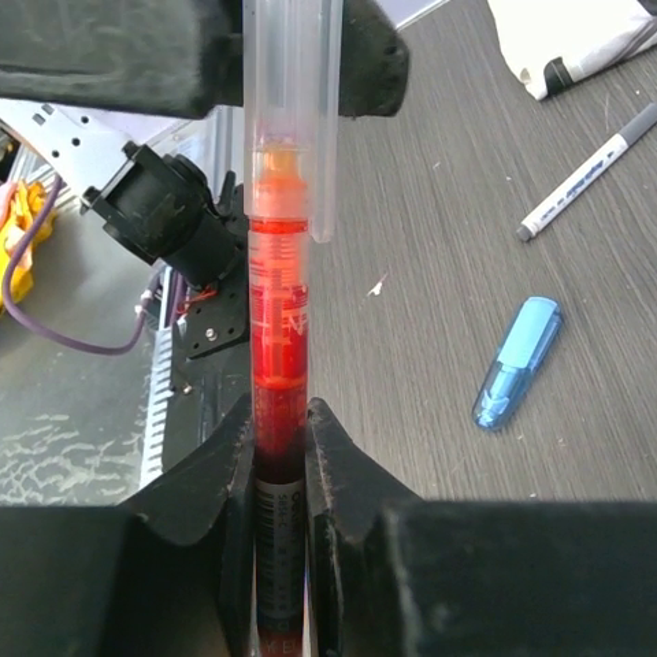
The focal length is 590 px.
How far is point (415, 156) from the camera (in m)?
0.511
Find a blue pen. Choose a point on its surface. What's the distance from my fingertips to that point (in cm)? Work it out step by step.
Where the fingertips would meet: at (279, 407), depth ≈ 14.9 cm
Blue pen: at (538, 322), depth ≈ 35.7 cm
Ahead = object depth - fingertip depth = 35.7 - 14.9 = 20.8 cm
Right of the fingertips ≈ 15.3 cm
Down from the fingertips ≈ -2.6 cm
Total distance = sqrt(ahead^2 + right^2 + down^2) = sqrt(20.8^2 + 15.3^2 + (-2.6)^2) = 26.0 cm
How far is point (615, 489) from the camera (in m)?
0.303
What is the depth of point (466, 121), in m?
0.497
